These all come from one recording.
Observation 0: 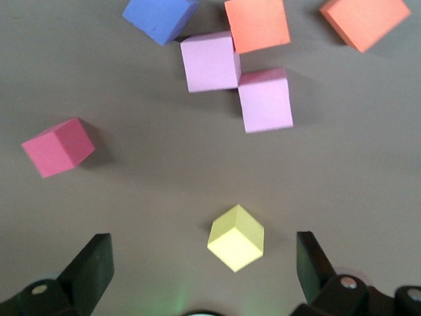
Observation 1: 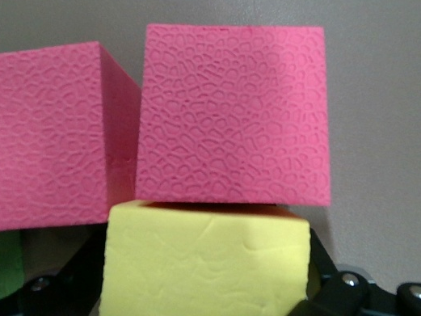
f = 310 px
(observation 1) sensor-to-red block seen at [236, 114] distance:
10.0cm
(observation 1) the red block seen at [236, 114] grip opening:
6.0cm
